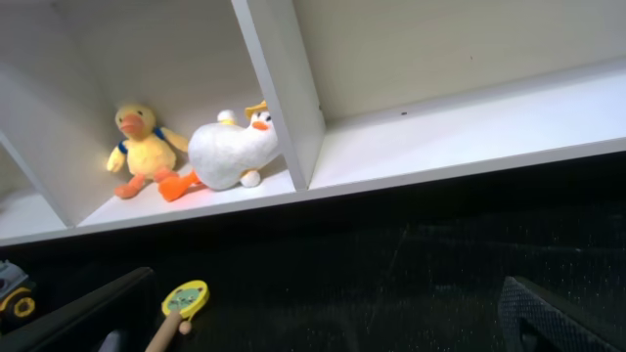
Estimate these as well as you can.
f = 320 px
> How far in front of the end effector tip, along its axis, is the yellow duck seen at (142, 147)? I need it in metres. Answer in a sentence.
The remaining forward travel before the fingers are even with the yellow duck seen at (142, 147) is 0.34 m.
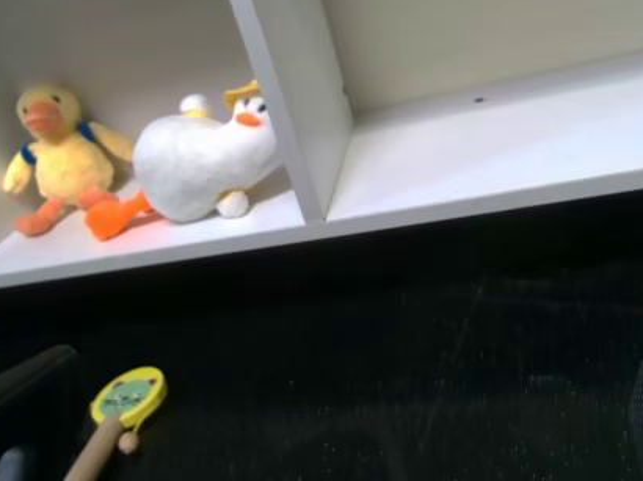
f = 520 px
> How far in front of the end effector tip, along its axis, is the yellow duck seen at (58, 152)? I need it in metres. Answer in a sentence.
The remaining forward travel before the fingers are even with the yellow duck seen at (58, 152) is 0.34 m.
